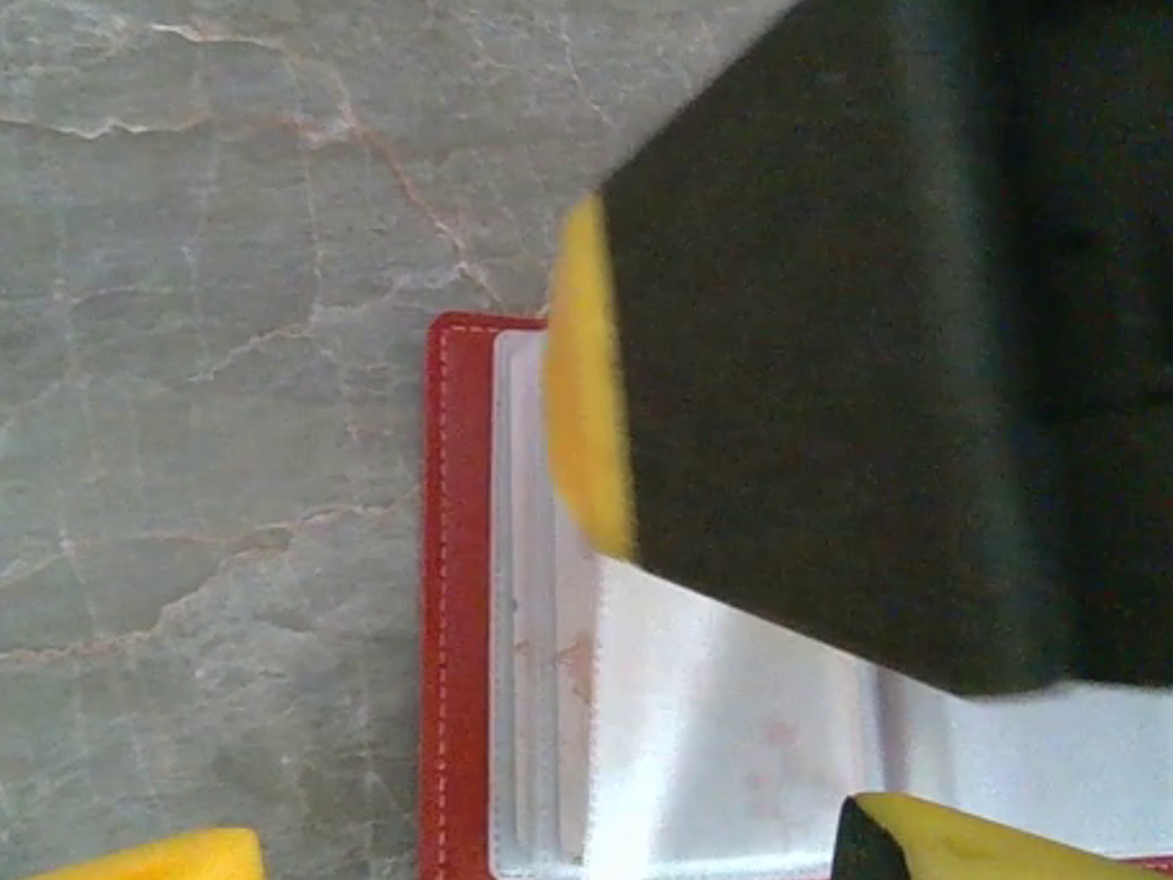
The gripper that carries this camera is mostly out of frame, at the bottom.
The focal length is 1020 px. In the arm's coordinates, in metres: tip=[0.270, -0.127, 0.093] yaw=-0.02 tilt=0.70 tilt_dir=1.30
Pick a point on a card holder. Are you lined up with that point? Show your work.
Card holder: pixel (500, 876)
Spot straight below the gripper: (456, 787)
Gap right in the picture: about 0.007 m
Gap up in the picture: about -0.014 m
Picture right, in the arm's axes = (cos(yaw), sin(yaw)) = (cos(-0.02), sin(-0.02)) = (1.000, -0.020)
Picture up, in the arm's axes = (-sin(yaw), cos(yaw)) = (0.020, 1.000)
Move = gap right * picture right + gap up * picture up = 0.007 * (1.000, -0.020) + (-0.014) * (0.020, 1.000) = (0.007, -0.014) m
New position = tip + move = (0.270, -0.127) + (0.007, -0.014) = (0.277, -0.141) m
Distance to move = sqrt(0.007^2 + (-0.014)^2) = 0.016 m
Lined up (within 0.02 m)? 0.016 < 0.02, so yes
